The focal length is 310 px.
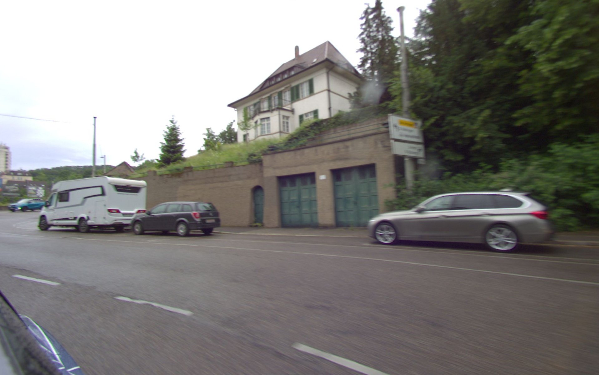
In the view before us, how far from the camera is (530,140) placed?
13719 millimetres

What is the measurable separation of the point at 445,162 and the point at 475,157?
329 cm

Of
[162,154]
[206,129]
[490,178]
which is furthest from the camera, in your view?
[206,129]

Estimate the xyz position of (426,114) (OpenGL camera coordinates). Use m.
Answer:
(5.68, 3.01, -13.49)

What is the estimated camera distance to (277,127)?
29964mm

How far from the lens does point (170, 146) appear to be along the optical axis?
26.9m

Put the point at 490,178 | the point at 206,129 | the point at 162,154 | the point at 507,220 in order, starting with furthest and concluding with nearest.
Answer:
the point at 206,129 > the point at 162,154 > the point at 490,178 > the point at 507,220

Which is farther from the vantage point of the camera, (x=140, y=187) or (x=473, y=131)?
(x=140, y=187)

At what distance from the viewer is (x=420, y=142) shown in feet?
42.6

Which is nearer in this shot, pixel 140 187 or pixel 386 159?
pixel 386 159

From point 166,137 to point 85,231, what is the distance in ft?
43.1

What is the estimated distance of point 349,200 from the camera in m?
14.9

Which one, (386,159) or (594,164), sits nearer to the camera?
(594,164)

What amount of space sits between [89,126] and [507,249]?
129 feet

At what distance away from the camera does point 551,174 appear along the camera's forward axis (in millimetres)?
9545

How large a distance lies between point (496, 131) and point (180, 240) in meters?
13.4

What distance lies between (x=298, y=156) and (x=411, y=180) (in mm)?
5840

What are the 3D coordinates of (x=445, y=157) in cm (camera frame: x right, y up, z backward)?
(648, 120, -1337)

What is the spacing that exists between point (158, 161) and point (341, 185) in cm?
1858

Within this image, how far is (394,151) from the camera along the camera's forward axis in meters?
11.9

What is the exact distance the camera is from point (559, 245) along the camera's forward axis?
21.6 feet

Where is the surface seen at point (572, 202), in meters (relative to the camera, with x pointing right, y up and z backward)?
(8.30, -0.47, -9.29)

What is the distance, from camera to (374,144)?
13893 mm
